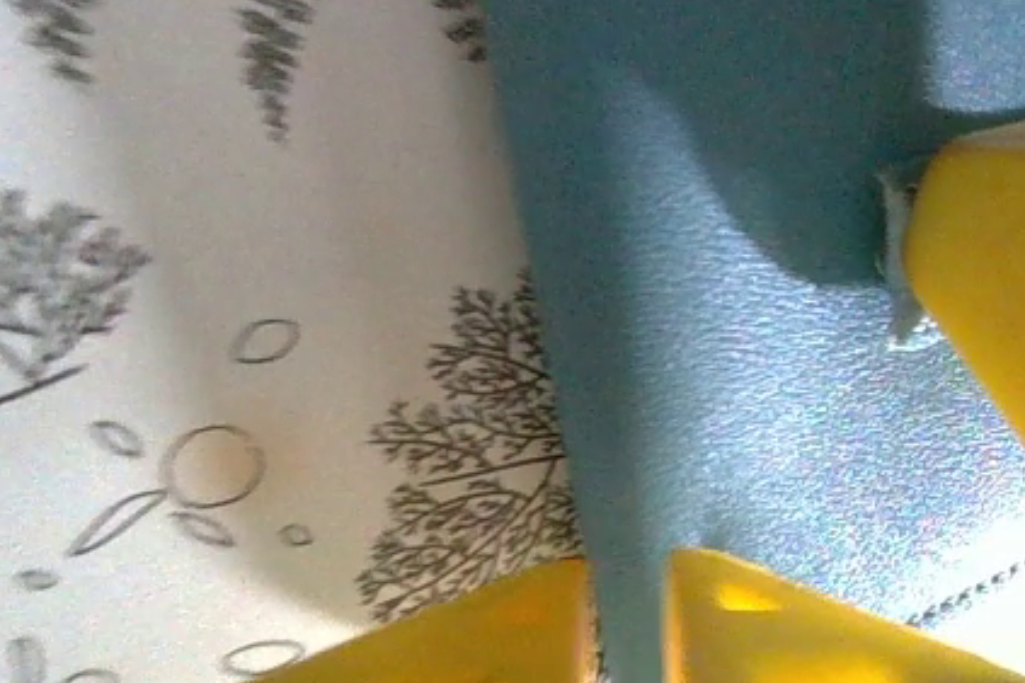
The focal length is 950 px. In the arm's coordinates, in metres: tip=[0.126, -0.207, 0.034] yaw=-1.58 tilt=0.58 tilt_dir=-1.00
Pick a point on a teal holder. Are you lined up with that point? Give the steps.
Teal holder: at (749, 110)
Spot straight below the gripper: (537, 518)
Offset right in the image ~ 0.017 m
Offset up in the image ~ 0.048 m
Image right, in the arm's axes = (cos(yaw), sin(yaw)) = (cos(-1.58), sin(-1.58)) = (-0.009, -1.000)
Image up, in the arm's axes = (-sin(yaw), cos(yaw)) = (1.000, -0.009)
Move = offset right * image right + offset up * image up = 0.017 * (-0.009, -1.000) + 0.048 * (1.000, -0.009) = (0.048, -0.017) m
Target = tip + move = (0.126, -0.207) + (0.048, -0.017) = (0.174, -0.224) m
Length of the move = sqrt(0.048**2 + (-0.017)**2) = 0.051 m
Lined up (within 0.02 m)? 0.051 >= 0.02, so no
